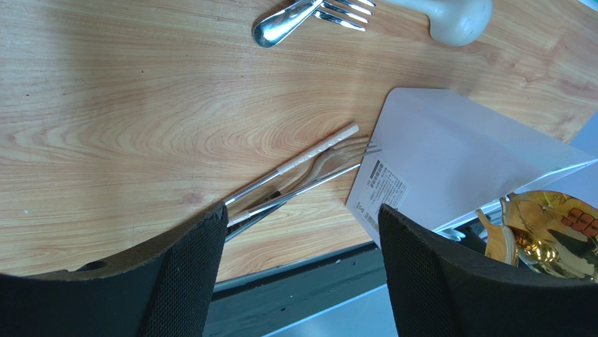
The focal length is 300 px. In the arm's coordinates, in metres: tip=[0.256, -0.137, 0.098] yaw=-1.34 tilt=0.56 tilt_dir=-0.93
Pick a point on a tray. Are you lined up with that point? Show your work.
Tray: at (449, 147)
Going straight down, the gripper lands at: (237, 126)
Offset right in the picture ≈ 0.134 m
Offset up in the picture ≈ -0.016 m
Picture right, in the arm's axes = (cos(yaw), sin(yaw)) = (cos(-1.34), sin(-1.34)) = (0.229, -0.973)
Picture up, in the arm's axes = (-sin(yaw), cos(yaw)) = (0.973, 0.229)
Move = offset right · picture right + offset up · picture up = 0.134 · (0.229, -0.973) + (-0.016) · (0.973, 0.229) = (0.015, -0.134) m
Goal = tip + move = (0.256, -0.137) + (0.015, -0.134) = (0.271, -0.271) m
Length of the move = √(0.015² + (-0.134)²) = 0.135 m
Lined up (within 0.02 m)? 0.135 ≥ 0.02, so no
